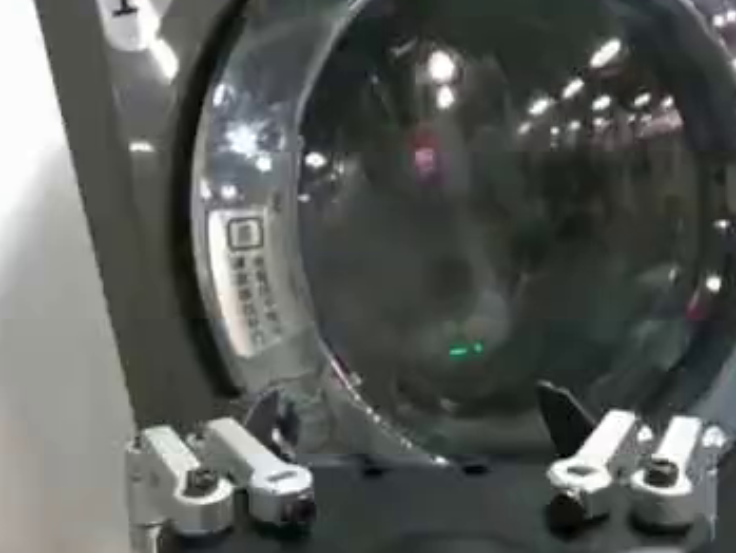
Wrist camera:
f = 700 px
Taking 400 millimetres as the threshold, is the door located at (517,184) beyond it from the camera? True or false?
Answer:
true
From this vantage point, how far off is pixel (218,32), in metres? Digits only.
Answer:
0.508
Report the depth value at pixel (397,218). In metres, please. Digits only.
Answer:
0.603
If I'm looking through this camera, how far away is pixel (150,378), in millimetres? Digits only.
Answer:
521
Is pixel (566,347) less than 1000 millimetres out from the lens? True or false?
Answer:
true
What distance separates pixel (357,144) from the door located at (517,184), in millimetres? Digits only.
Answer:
153
